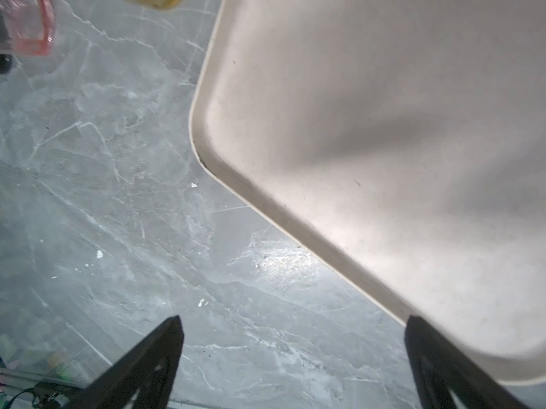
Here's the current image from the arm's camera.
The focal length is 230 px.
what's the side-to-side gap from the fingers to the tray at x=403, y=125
Right 6.8 centimeters.
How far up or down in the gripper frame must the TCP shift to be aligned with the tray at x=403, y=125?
Up 6.2 centimeters.
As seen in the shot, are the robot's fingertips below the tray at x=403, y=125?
Yes.
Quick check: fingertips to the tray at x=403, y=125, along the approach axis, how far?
7.7 centimeters.
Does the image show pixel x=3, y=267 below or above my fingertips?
Above.
